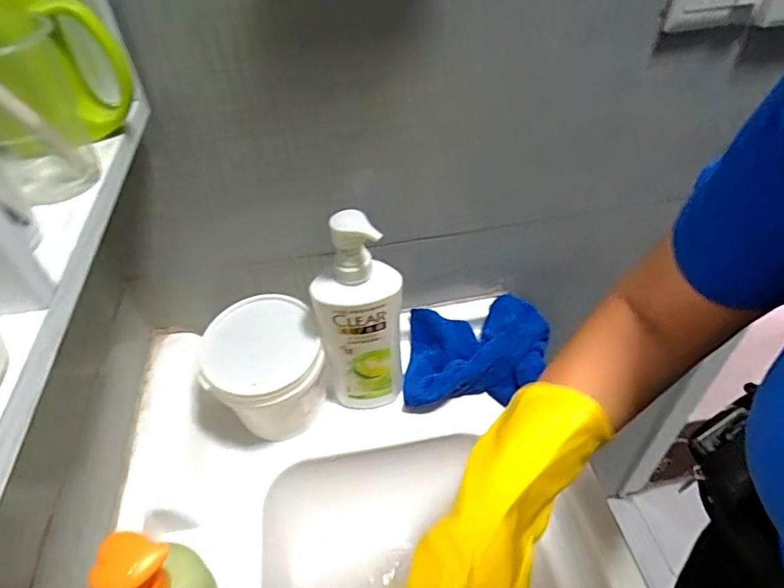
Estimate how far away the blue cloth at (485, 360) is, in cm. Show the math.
Endpoints: (409, 343), (548, 343)
Real span ≈ 16.8 cm
Apparent span = 548 - 409 = 139 px
Focal length ≈ 500 px
Distance = focal length × real span / apparent span = 500 × 16.8 / 139 = 60.4 cm
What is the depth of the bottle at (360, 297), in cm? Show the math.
Endpoints: (356, 209), (355, 409)
Real span ≈ 20.4 cm
Apparent span = √((356 - 355)² + (409 - 209)²) = 200 px
Distance = focal length × real span / apparent span = 500 × 20.4 / 200 = 51.0 cm
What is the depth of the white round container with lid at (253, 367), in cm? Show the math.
Endpoints: (271, 293), (272, 441)
Real span ≈ 16.2 cm
Apparent span = √((272 - 271)² + (441 - 293)²) = 148 px
Distance = focal length × real span / apparent span = 500 × 16.2 / 148 = 54.7 cm
